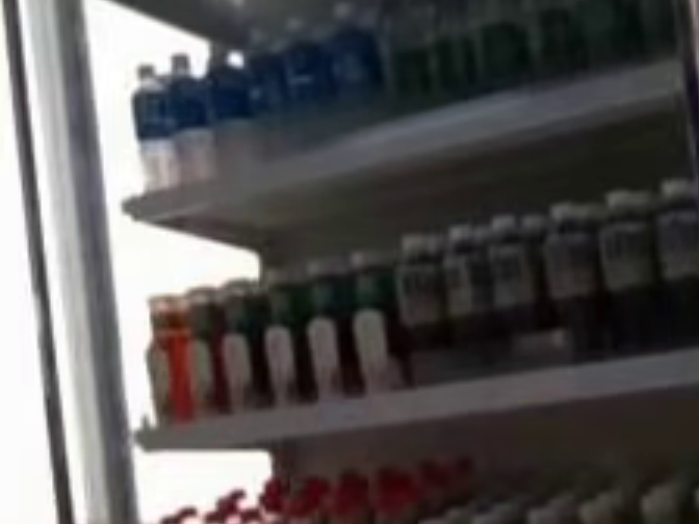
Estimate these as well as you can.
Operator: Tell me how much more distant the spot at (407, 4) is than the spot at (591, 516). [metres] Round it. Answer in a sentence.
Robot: The spot at (407, 4) sits deeper in the scene than the spot at (591, 516), by 0.3 m.
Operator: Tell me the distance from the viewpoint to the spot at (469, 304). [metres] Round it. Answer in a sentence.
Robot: The depth of the spot at (469, 304) is 1.3 m.
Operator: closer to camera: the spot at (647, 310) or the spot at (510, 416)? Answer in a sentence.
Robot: When the spot at (647, 310) and the spot at (510, 416) are compared by distance to the camera, the closer is the spot at (647, 310).
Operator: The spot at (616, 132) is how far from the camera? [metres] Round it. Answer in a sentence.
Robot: As far as I can tell, the spot at (616, 132) is 1.3 m from the camera.
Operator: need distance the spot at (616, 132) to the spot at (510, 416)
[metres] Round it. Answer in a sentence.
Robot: The spot at (616, 132) and the spot at (510, 416) are 0.5 m apart.
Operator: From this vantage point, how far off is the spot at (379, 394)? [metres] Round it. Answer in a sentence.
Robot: The camera depth at the spot at (379, 394) is 1.4 m.
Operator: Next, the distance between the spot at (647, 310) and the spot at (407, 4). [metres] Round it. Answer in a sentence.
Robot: Taking depth into account, the spot at (647, 310) and the spot at (407, 4) are 0.5 m apart.
